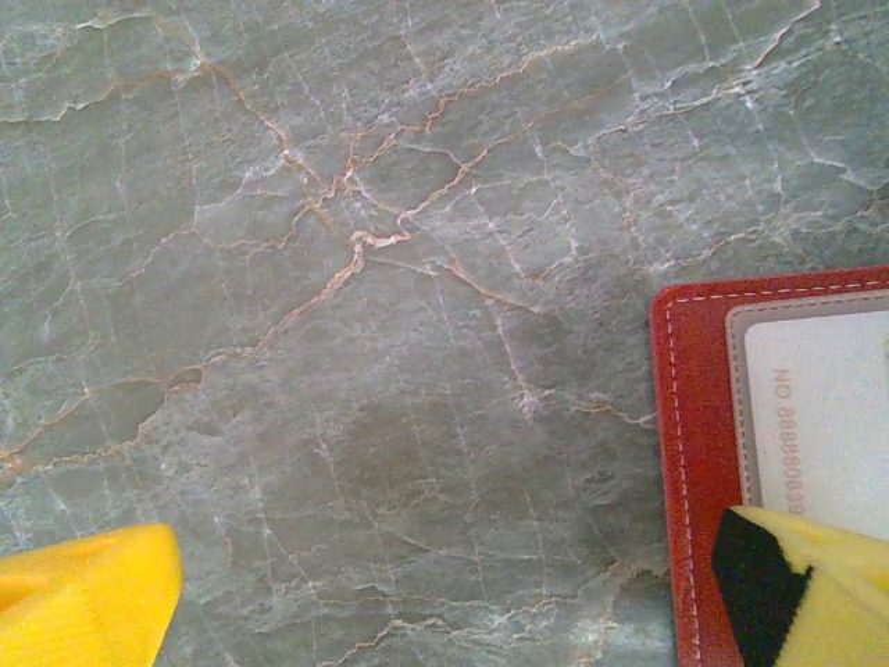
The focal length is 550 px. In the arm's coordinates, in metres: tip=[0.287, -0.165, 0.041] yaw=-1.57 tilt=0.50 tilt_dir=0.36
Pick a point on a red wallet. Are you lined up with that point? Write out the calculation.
Red wallet: pixel (696, 355)
Going straight down, the gripper lands at: (472, 489)
Offset right in the image ≈ 0.047 m
Offset up in the image ≈ 0.030 m
Image right, in the arm's axes = (cos(yaw), sin(yaw)) = (cos(-1.57), sin(-1.57)) = (0.001, -1.000)
Image up, in the arm's axes = (-sin(yaw), cos(yaw)) = (1.000, 0.001)
Move = offset right · image right + offset up · image up = 0.047 · (0.001, -1.000) + 0.030 · (1.000, 0.001) = (0.030, -0.047) m
New position = tip + move = (0.287, -0.165) + (0.030, -0.047) = (0.317, -0.212) m
Distance to move = √(0.030² + (-0.047)²) = 0.056 m
Lined up (within 0.02 m)? 0.056 ≥ 0.02, so no
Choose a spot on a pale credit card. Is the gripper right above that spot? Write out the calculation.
Pale credit card: pixel (810, 381)
Going straight down, the gripper lands at: (472, 489)
Offset right in the image ≈ 0.066 m
Offset up in the image ≈ 0.025 m
Image right, in the arm's axes = (cos(yaw), sin(yaw)) = (cos(-1.57), sin(-1.57)) = (0.001, -1.000)
Image up, in the arm's axes = (-sin(yaw), cos(yaw)) = (1.000, 0.001)
Move = offset right · image right + offset up · image up = 0.066 · (0.001, -1.000) + 0.025 · (1.000, 0.001) = (0.025, -0.066) m
New position = tip + move = (0.287, -0.165) + (0.025, -0.066) = (0.312, -0.231) m
Distance to move = √(0.025² + (-0.066)²) = 0.071 m
Lined up (within 0.02 m)? 0.071 ≥ 0.02, so no
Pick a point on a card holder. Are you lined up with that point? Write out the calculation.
Card holder: pixel (752, 350)
Going straight down, the gripper lands at: (472, 489)
Offset right in the image ≈ 0.057 m
Offset up in the image ≈ 0.031 m
Image right, in the arm's axes = (cos(yaw), sin(yaw)) = (cos(-1.57), sin(-1.57)) = (0.001, -1.000)
Image up, in the arm's axes = (-sin(yaw), cos(yaw)) = (1.000, 0.001)
Move = offset right · image right + offset up · image up = 0.057 · (0.001, -1.000) + 0.031 · (1.000, 0.001) = (0.031, -0.057) m
New position = tip + move = (0.287, -0.165) + (0.031, -0.057) = (0.318, -0.222) m
Distance to move = √(0.031² + (-0.057)²) = 0.065 m
Lined up (within 0.02 m)? 0.065 ≥ 0.02, so no
